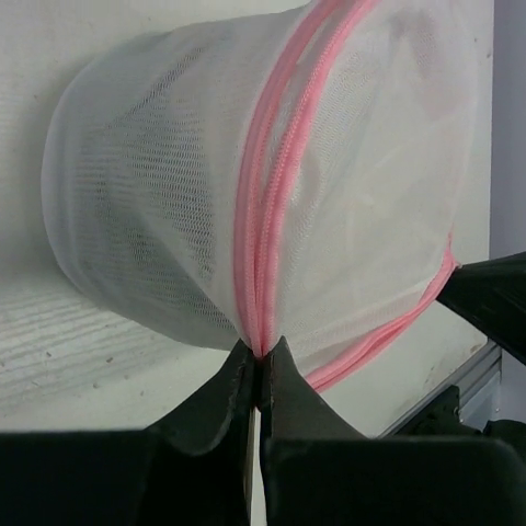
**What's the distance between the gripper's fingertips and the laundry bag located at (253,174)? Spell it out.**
six centimetres

